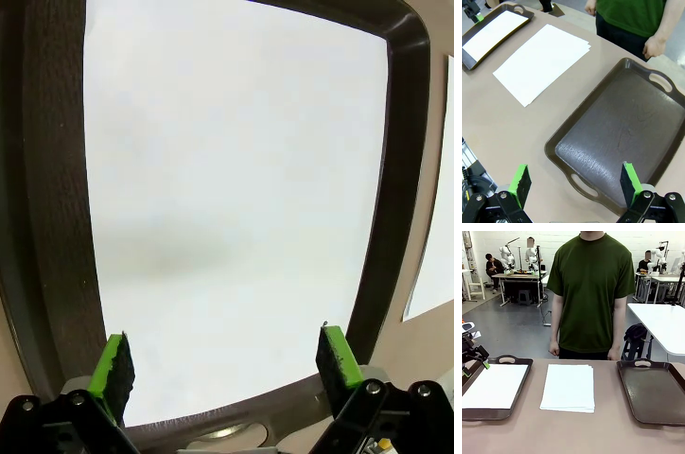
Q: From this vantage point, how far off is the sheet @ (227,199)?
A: 0.202 m
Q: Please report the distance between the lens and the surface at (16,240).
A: 0.150 m
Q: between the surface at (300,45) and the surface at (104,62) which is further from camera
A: The surface at (300,45)
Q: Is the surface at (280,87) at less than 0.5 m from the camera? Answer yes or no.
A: Yes
